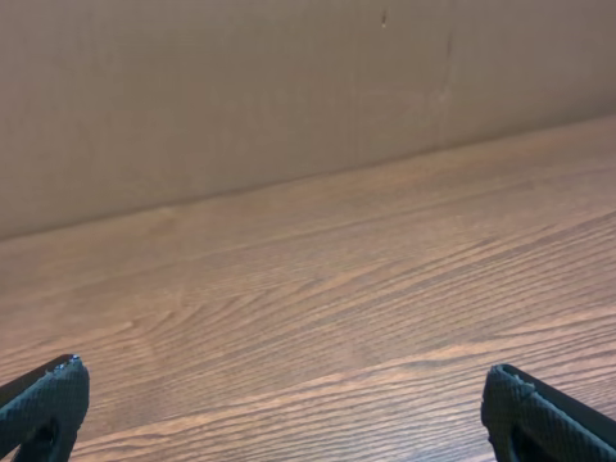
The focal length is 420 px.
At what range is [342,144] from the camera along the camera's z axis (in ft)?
2.038

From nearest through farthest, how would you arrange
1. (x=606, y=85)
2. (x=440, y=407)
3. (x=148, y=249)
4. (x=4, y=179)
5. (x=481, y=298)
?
(x=440, y=407)
(x=481, y=298)
(x=148, y=249)
(x=4, y=179)
(x=606, y=85)

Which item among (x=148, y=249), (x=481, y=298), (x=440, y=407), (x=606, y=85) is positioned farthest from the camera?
(x=606, y=85)

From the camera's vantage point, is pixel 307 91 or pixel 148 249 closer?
pixel 148 249

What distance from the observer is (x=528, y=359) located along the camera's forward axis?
0.302m

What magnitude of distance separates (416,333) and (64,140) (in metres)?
0.490

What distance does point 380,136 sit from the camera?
62.9 cm

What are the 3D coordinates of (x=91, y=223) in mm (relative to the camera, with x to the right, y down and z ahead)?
(-311, -10, 585)

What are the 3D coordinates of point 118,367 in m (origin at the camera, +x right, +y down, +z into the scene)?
(-0.157, 0.113, 0.336)

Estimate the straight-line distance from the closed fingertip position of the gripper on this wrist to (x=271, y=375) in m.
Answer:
0.232

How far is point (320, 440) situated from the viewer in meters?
0.264

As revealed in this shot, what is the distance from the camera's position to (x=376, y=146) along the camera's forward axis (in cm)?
63.7

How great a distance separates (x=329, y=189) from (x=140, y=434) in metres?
0.396

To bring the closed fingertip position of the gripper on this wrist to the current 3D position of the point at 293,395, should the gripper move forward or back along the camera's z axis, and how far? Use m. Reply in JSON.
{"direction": "forward", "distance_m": 0.200}

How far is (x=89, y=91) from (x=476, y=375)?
519mm

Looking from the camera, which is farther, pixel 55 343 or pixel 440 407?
pixel 55 343

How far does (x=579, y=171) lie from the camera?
0.550 metres

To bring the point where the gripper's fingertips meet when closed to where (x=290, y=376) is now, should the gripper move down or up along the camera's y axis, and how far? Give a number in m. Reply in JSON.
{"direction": "down", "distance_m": 0.075}

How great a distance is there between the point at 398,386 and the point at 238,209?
1.132 ft

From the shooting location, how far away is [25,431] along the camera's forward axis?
71 mm

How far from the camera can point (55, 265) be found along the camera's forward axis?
1.620 ft

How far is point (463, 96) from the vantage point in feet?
2.065

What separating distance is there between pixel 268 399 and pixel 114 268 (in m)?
0.275

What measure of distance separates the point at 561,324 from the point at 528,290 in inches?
1.69

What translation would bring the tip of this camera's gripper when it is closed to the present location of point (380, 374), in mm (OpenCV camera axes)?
(58, 70, 210)

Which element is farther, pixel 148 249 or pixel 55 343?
pixel 148 249

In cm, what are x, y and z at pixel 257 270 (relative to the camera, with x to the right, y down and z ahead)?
(-5.4, 4.1, 43.7)
